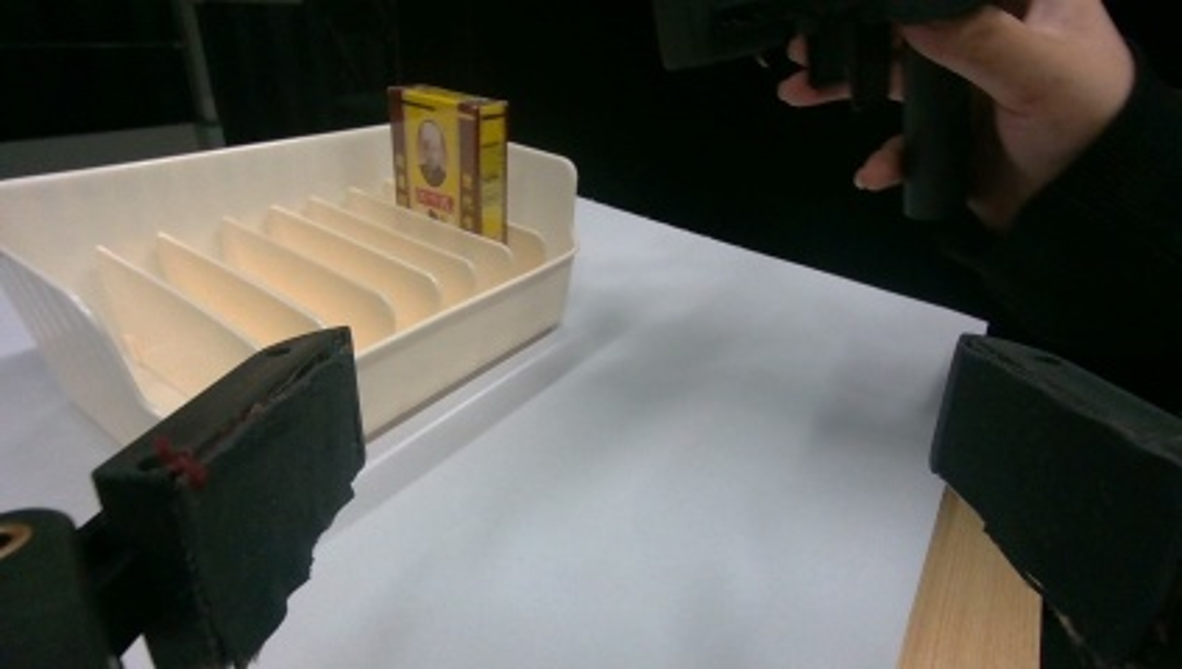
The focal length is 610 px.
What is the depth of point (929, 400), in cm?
32.9
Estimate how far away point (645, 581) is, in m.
0.214
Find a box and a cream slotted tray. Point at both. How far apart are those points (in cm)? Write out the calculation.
Box: pixel (450, 135), depth: about 29.1 cm
Cream slotted tray: pixel (182, 257), depth: about 26.6 cm
Offset across the image: about 12.9 cm
Depth offset = 29.1 - 26.6 = 2.5 cm
Distance = sqrt(offset across the image^2 + depth offset^2) = sqrt(12.9^2 + 2.5^2) = 13.1 cm
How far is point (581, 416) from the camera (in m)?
0.291
